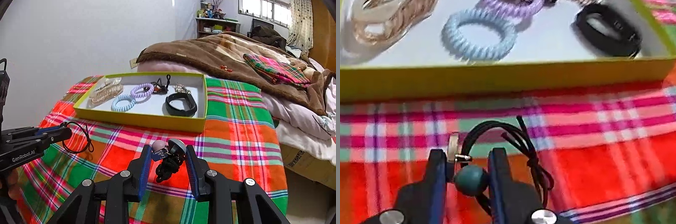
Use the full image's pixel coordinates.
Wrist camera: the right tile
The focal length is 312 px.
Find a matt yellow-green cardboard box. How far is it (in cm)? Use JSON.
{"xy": [501, 79], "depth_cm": 19.8}
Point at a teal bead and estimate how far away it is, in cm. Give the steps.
Location: (471, 178)
Edges: (460, 191), (483, 168)
Apparent size = sqrt((483 - 460)**2 + (191 - 168)**2) = 33 px
Actual size ~ 1.2 cm
Distance from the camera = focal length * actual size / apparent size = 312 * 1.2 / 33 = 11.3 cm
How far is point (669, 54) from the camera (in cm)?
23.5
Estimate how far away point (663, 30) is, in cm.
24.3
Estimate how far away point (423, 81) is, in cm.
18.7
